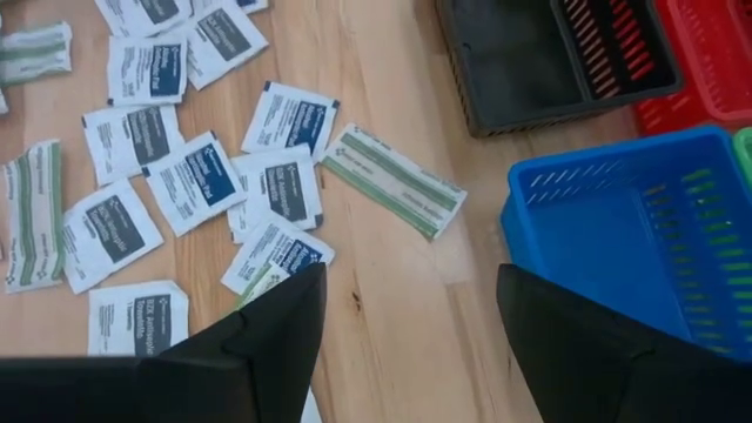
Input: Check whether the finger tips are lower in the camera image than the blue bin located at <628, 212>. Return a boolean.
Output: true
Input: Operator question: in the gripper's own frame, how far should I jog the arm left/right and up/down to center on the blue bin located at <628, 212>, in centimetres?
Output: right 14.4 centimeters, down 2.7 centimeters
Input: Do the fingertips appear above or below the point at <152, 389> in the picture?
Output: above
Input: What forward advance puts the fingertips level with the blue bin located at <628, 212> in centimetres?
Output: 12.3 centimeters
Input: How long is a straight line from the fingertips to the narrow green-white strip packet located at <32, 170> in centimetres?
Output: 25.7 centimeters
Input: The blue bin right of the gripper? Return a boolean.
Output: true
